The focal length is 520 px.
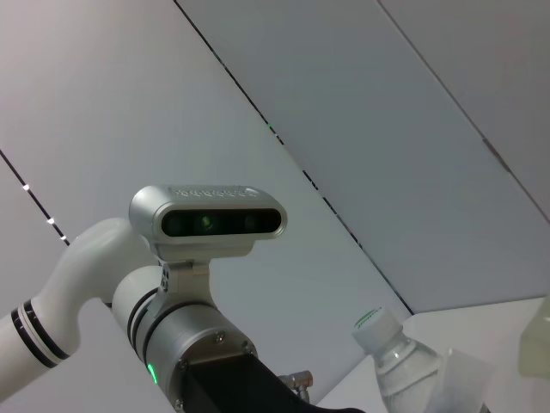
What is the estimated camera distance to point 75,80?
0.886m

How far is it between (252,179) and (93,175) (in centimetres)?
26.8

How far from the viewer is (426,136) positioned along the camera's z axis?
659 millimetres

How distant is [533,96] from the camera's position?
0.510 m

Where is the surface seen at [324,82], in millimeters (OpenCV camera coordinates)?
(64, -184, 762)

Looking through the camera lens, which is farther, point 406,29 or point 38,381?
point 38,381

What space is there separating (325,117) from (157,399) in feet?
1.676

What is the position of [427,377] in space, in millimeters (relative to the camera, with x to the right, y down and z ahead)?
(100, 115, 357)

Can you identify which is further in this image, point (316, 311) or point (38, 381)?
point (316, 311)

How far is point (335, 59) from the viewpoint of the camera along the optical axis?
2.337 ft

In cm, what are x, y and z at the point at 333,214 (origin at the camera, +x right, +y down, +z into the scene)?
(9.7, 1.3, 96.2)

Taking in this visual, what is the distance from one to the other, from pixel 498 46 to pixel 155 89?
23.59 inches

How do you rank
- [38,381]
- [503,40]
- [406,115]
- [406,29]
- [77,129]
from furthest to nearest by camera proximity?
[77,129] → [38,381] → [406,115] → [406,29] → [503,40]

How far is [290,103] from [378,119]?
0.662 ft

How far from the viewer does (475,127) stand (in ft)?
1.932

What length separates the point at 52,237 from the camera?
824 millimetres

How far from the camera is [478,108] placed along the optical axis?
57.1 centimetres

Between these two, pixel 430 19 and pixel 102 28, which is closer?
pixel 430 19

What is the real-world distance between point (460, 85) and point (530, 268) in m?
0.250

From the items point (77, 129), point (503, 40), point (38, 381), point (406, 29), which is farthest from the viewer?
point (77, 129)

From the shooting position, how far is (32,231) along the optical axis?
81.6 cm

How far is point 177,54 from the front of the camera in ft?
3.113

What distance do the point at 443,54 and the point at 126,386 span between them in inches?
25.60
